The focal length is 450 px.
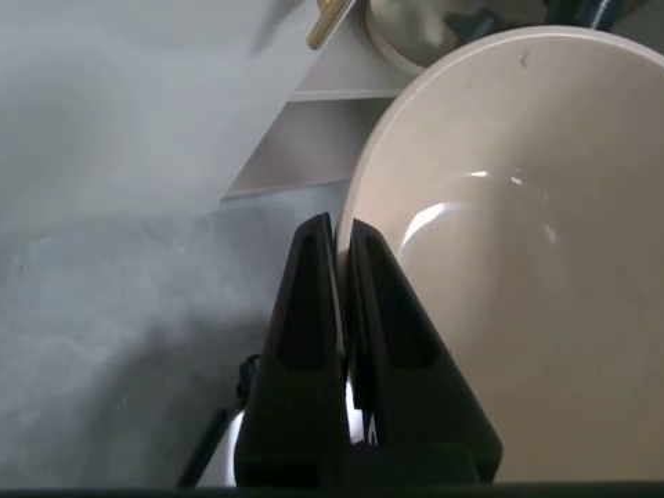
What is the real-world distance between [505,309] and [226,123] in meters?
0.35

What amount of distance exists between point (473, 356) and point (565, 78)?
0.10 meters

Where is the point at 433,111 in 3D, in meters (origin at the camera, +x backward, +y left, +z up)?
(-0.135, -0.030, 0.040)

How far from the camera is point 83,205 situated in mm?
506

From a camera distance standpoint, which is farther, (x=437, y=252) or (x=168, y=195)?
(x=168, y=195)

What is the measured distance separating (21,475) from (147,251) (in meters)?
0.37

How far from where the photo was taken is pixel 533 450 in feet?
0.48

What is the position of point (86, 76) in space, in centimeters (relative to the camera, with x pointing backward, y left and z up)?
(-29.0, 16.3, 11.5)

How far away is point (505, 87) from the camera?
141mm

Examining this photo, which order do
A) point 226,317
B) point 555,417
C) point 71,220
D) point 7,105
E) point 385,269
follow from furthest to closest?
point 226,317, point 71,220, point 7,105, point 555,417, point 385,269

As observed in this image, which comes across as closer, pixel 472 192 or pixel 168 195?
pixel 472 192

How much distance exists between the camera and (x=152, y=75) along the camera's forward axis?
31.5cm

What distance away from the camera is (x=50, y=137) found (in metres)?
0.34

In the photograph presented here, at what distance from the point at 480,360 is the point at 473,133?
79 mm

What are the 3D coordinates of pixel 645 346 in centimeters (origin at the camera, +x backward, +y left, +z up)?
(-15.9, -10.7, -3.3)

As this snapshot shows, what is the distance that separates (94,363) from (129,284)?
5.17 inches

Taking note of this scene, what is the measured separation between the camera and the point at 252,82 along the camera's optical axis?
0.38 meters

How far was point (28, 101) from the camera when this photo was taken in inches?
11.51

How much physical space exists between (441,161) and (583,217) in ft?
0.20

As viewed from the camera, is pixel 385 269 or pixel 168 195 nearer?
pixel 385 269

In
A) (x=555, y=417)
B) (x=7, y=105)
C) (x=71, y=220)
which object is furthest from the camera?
(x=71, y=220)

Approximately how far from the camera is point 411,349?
0.08 metres

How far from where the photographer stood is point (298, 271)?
94 mm
